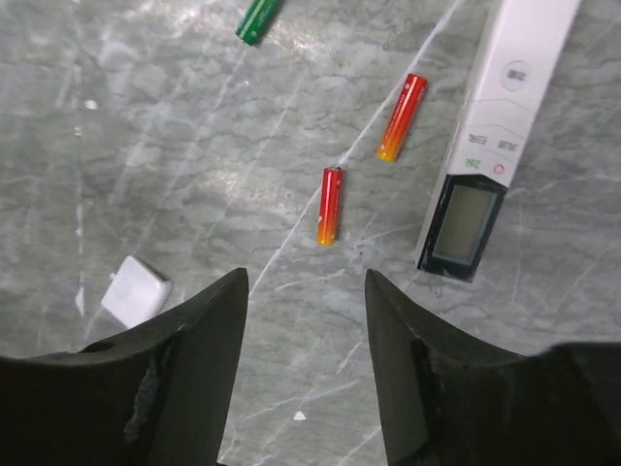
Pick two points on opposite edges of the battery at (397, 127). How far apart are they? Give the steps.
True size ≈ 4.2 cm
Opposite edges: (384, 159), (419, 76)
Size in pixels = √((419 − 384)² + (159 − 76)²) = 90 px
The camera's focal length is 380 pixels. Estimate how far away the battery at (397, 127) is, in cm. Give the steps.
Distance = focal length × true size / size in pixels = 380 × 4.2 / 90 = 17.7 cm
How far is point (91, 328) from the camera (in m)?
0.280
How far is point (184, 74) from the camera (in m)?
0.207
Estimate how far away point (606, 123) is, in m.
0.181
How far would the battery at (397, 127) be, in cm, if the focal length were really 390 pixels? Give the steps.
Distance = focal length × true size / size in pixels = 390 × 4.2 / 90 = 18.2 cm
